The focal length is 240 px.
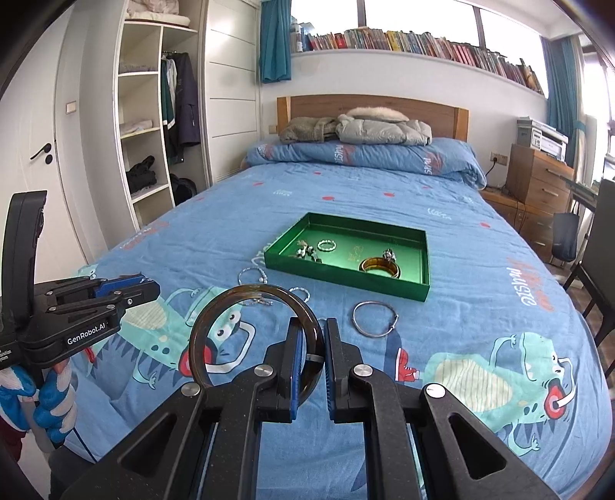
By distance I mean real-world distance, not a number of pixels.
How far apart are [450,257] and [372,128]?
1094mm

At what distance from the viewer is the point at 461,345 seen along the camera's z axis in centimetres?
27.8

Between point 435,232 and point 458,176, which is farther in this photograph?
point 458,176

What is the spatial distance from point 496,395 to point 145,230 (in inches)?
39.11

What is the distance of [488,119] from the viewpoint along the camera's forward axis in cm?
124.0

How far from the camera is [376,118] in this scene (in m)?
1.281

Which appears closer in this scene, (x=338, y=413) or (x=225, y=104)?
(x=338, y=413)

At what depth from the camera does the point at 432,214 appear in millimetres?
712

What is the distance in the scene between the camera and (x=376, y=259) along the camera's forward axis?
0.445 meters

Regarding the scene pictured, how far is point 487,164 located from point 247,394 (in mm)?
2187

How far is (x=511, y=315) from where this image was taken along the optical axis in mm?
307

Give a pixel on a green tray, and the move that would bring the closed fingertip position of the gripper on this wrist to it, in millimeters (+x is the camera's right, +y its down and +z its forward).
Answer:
(342, 278), offset (48, -10, 267)

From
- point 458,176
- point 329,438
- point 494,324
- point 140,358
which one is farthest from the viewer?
point 458,176

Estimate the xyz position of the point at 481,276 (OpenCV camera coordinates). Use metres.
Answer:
(0.356, 0.030, 0.410)

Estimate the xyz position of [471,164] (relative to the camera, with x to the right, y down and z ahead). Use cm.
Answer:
(96.3, -59.8, 111.2)

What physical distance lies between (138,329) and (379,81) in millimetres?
2050

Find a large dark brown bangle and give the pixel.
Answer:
[215,319]

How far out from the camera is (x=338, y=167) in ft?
4.333

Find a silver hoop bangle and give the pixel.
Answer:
[375,318]

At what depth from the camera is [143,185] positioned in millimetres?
1114
